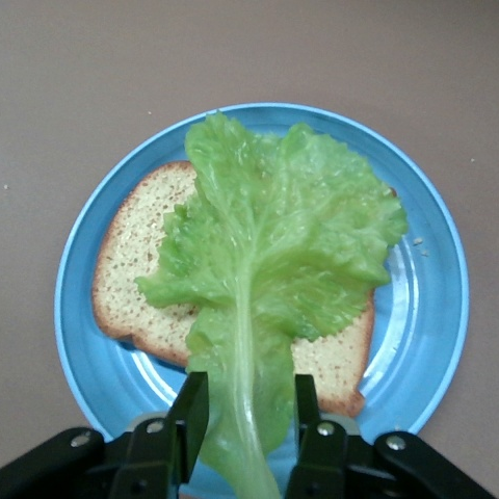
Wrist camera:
Suppose another picture is butted against this photo's left edge. Is the blue plate seen at <121, 384> nearer that shared border than the opposite edge?
Answer: Yes.
Would the bread slice seen at <337, 358> have a smaller row number than the lettuce leaf seen at <280, 239> in an image array where row 0 is the top?
Answer: No.
In top-left-origin pixel coordinates, is the y of the lettuce leaf seen at <280, 239> minus the y of the bread slice seen at <337, 358> negative or positive?
Answer: Negative.
